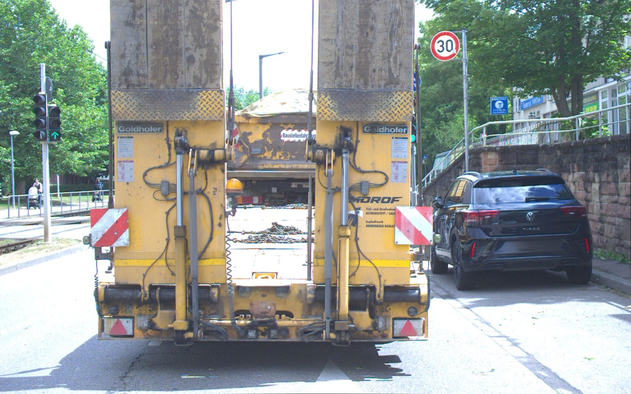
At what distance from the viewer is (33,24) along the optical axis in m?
65.0

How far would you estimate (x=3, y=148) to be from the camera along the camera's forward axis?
68.9 metres

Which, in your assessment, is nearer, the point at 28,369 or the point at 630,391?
the point at 630,391

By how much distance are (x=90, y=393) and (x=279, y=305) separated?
158 cm

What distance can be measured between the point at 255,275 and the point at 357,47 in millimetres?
2012

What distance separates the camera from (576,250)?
1427 centimetres

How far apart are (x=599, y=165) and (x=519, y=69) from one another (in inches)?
301

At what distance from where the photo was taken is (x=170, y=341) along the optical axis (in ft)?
28.3

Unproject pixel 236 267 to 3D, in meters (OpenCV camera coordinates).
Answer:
(-0.58, 0.55, 8.46)

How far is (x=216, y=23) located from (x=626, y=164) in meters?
9.99

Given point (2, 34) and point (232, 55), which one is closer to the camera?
point (232, 55)

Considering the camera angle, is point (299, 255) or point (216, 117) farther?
point (299, 255)

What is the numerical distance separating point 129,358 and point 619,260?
9.78m

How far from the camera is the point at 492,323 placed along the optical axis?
1179 centimetres

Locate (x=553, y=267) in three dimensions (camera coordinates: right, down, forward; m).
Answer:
(3.08, 0.96, 14.45)

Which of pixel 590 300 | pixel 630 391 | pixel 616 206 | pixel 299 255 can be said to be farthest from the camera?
pixel 616 206

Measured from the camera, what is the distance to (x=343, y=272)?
8398mm

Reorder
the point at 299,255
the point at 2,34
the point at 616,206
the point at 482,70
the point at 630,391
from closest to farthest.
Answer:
the point at 630,391 → the point at 299,255 → the point at 616,206 → the point at 482,70 → the point at 2,34

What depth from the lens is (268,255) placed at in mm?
9770

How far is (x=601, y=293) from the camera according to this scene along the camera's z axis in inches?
558

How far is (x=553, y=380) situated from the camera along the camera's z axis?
8494 millimetres

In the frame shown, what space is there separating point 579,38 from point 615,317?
13752mm

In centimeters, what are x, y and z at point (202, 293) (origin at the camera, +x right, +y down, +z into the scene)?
(-82, 74, 834)
